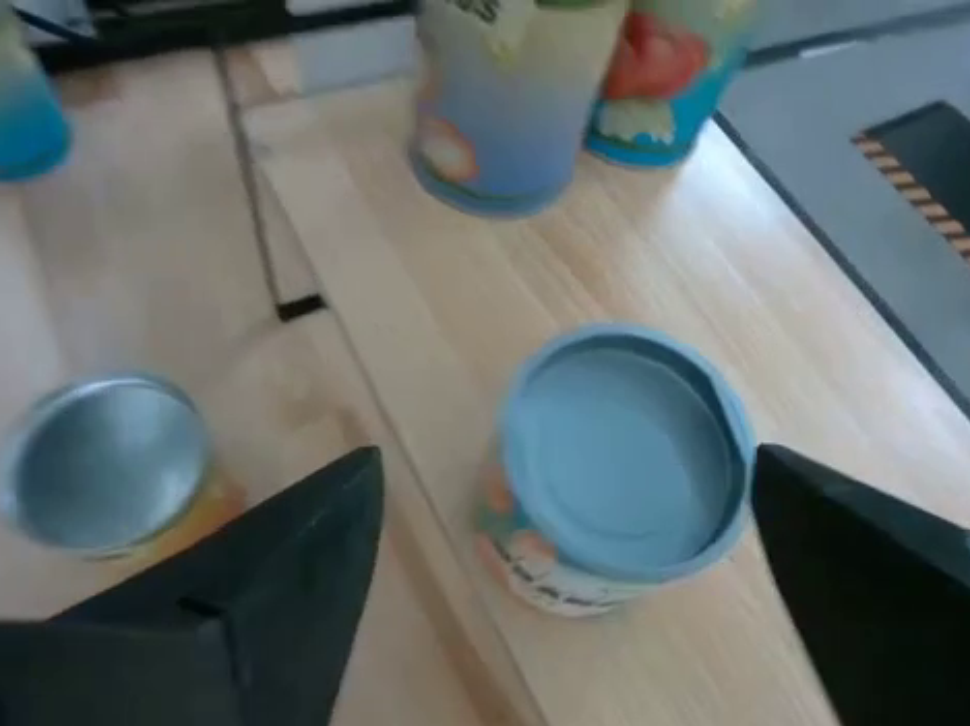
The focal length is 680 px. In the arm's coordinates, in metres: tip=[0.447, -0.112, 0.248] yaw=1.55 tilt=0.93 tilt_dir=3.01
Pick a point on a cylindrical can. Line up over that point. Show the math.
Cylindrical can: at (679, 54)
Going straight down, the gripper lands at: (510, 622)
Gap right in the image ≈ 0.050 m
Gap up in the image ≈ 0.180 m
Image right, in the arm's axes = (cos(yaw), sin(yaw)) = (cos(1.55), sin(1.55)) = (0.021, 1.000)
Image up, in the arm's axes = (-sin(yaw), cos(yaw)) = (-1.000, 0.021)
Move = gap right * image right + gap up * image up = 0.050 * (0.021, 1.000) + 0.180 * (-1.000, 0.021) = (-0.179, 0.054) m
Goal = tip + move = (0.447, -0.112) + (-0.179, 0.054) = (0.268, -0.058) m
Distance to move = sqrt((-0.179)^2 + 0.054^2) = 0.187 m
Lined up before moving (within 0.02 m)? 0.187 >= 0.02, so no
